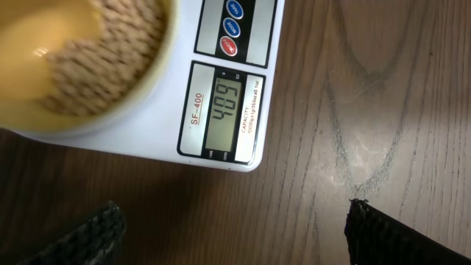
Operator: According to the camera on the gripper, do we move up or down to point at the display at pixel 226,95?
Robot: up
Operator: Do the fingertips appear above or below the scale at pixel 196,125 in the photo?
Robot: below
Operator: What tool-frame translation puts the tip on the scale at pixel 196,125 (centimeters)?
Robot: 2.8cm left, 0.2cm up, 8.4cm forward
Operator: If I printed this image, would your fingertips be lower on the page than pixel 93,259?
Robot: no
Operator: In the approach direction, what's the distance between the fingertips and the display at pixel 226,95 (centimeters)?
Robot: 9.9cm
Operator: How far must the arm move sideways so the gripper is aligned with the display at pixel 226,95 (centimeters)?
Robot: 0.7cm left
